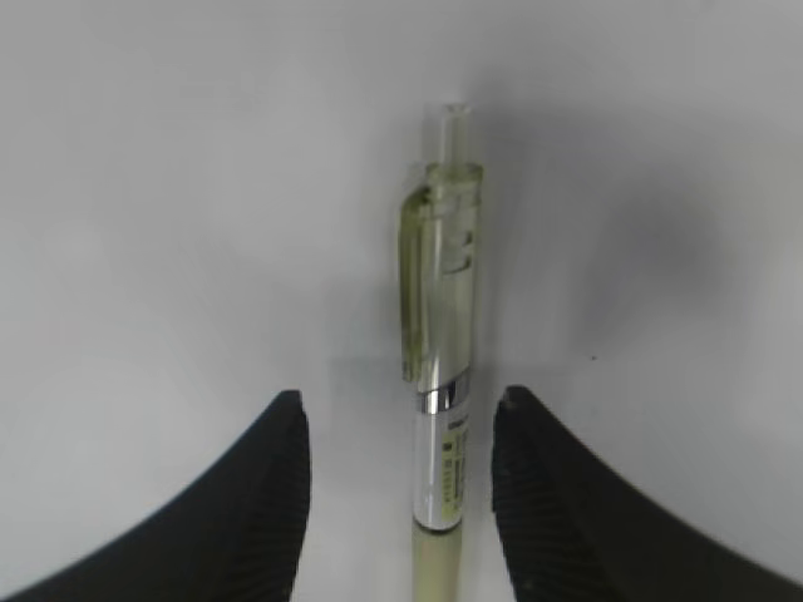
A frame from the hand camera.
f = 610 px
the pen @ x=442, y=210 distance along gripper axis ... 8 mm
alignment offset from the gripper axis to the pen ... 8 mm right and 38 mm up
